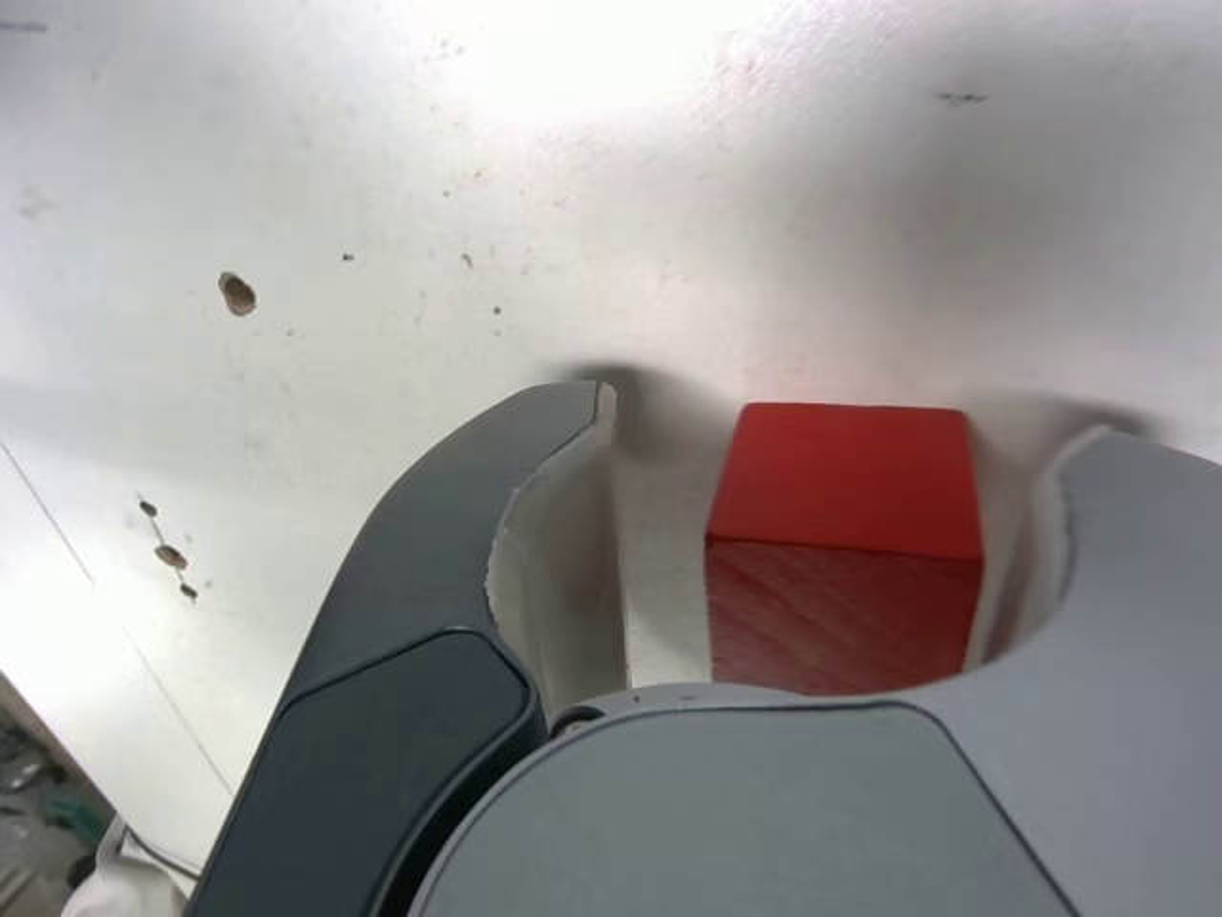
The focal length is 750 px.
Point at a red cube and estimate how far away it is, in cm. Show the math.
Pixel: (842, 539)
Edges: (707, 546), (980, 555)
Size in the image = sqrt((980 - 707)^2 + (555 - 546)^2) = 273 px
Real size: about 3.8 cm
Depth = focal length * real size / size in the image = 750 * 3.8 / 273 = 10.4 cm
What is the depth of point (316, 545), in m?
0.213
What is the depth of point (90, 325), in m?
0.188
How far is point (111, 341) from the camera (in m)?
0.189
